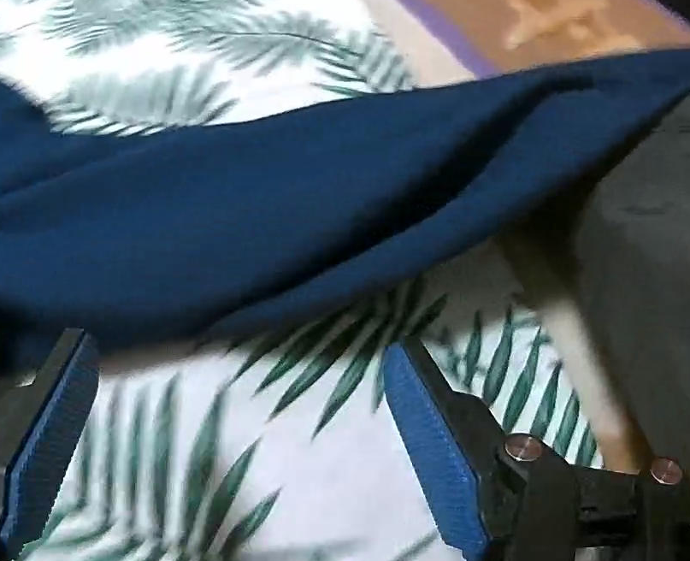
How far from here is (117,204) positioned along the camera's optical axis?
0.185 metres

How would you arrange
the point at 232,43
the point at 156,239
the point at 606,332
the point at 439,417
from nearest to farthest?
the point at 439,417 < the point at 606,332 < the point at 156,239 < the point at 232,43

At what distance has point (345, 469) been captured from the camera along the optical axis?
159 mm

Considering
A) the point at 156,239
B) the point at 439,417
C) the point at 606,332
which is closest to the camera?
the point at 439,417

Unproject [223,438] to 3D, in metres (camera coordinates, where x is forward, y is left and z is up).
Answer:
(0.164, 0.038, -0.052)

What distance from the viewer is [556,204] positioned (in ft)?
0.570

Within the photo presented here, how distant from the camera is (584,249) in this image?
15.8 cm

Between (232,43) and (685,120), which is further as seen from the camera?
(232,43)

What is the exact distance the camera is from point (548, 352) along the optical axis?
0.177m

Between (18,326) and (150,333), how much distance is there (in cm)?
5.0

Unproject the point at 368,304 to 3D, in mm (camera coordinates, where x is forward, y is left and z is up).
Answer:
(195, -9, -9)

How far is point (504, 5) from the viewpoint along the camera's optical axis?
0.292 m

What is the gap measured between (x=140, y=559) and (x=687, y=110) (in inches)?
8.51

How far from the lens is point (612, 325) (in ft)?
0.484

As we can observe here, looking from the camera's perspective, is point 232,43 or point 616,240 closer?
point 616,240

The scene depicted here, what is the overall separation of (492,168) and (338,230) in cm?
5.6

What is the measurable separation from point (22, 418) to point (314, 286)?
0.105m

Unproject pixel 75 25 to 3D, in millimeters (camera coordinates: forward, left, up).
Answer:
(331, 203, 195)

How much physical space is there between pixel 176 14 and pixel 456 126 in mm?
257

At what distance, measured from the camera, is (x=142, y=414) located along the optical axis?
0.168 meters

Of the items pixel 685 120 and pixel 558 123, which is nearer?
pixel 685 120

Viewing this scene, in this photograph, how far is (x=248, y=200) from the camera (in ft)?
0.610
